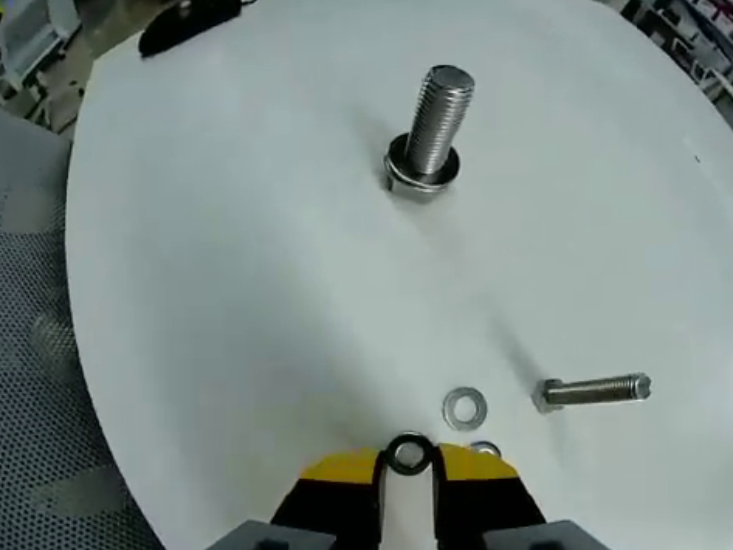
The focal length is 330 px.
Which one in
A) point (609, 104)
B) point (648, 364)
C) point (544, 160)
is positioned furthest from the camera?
point (609, 104)

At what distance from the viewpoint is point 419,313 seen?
0.14 metres

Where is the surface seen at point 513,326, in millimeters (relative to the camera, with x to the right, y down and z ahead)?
(67, 23, 138)

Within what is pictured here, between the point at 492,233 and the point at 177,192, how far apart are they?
169 millimetres

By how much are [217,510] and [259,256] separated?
0.12 meters

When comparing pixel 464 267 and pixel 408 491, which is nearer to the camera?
pixel 408 491

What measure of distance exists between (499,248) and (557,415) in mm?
87

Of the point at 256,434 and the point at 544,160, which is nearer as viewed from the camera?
the point at 256,434

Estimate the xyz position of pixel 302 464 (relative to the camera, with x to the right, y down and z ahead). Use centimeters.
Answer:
(-2.7, 7.4, 11.3)

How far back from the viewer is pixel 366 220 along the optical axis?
15.3 centimetres

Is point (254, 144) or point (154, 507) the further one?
point (254, 144)

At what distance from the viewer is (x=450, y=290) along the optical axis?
143 millimetres

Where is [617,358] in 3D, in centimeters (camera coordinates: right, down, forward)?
(13.5, 4.3, 13.5)

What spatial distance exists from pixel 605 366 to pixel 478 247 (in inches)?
3.70

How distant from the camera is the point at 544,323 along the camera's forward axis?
0.14 m

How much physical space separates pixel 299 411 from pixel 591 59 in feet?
1.54

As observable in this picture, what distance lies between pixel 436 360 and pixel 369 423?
0.125ft

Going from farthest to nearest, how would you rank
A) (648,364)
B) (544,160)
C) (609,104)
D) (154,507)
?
1. (609,104)
2. (544,160)
3. (648,364)
4. (154,507)

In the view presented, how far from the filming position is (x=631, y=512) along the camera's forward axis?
0.10 m

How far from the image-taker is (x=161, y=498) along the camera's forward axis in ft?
0.33

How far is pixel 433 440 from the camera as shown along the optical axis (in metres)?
0.12

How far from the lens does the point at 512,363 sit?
132mm

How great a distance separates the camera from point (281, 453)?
0.11 m
